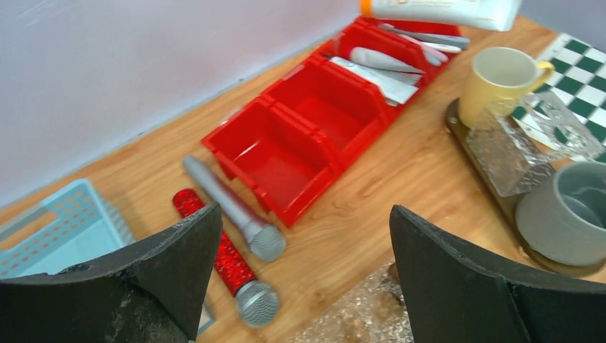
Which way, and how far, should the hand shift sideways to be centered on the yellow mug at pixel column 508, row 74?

About 0.290 m right, I think.

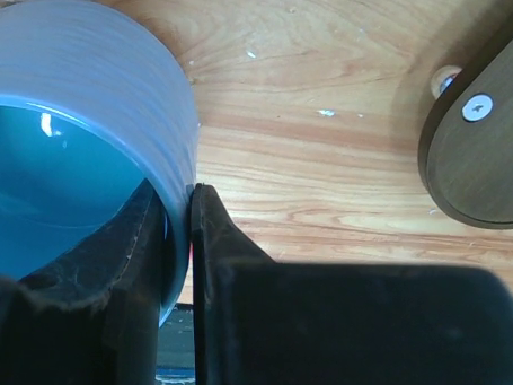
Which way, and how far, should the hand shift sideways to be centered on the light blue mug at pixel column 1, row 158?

About 0.068 m left, I think.

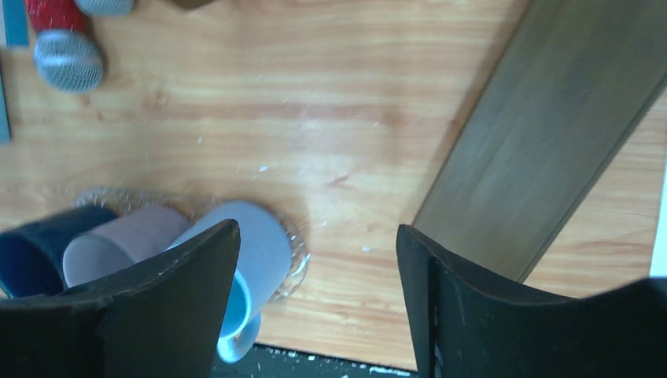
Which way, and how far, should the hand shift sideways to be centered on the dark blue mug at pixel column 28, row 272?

About 0.302 m left, I think.

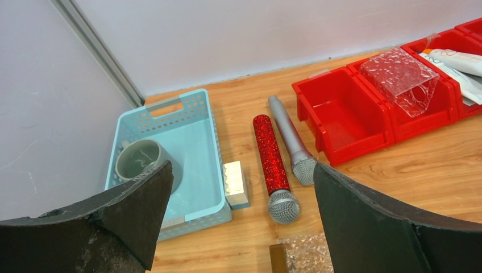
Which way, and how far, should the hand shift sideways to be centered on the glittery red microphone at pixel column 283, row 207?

About 0.061 m right, I think.

